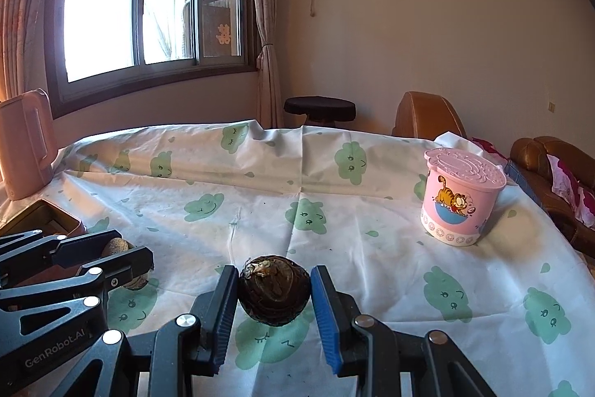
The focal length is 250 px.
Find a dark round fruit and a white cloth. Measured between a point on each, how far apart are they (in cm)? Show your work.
Dark round fruit: pixel (273, 286), depth ≈ 10.9 cm
White cloth: pixel (250, 180), depth ≈ 33.5 cm
Offset in the image plane ≈ 7.7 cm
Depth offset = 33.5 - 10.9 = 22.6 cm
Straight-line distance = sqrt(offset in the image plane^2 + depth offset^2) = sqrt(7.7^2 + 22.6^2) = 23.9 cm
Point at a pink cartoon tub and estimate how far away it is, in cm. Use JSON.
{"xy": [465, 184], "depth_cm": 18.8}
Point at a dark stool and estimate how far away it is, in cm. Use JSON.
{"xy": [323, 111], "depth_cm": 180.8}
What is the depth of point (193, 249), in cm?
23.0
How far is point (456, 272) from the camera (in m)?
0.191
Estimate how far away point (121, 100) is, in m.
1.113
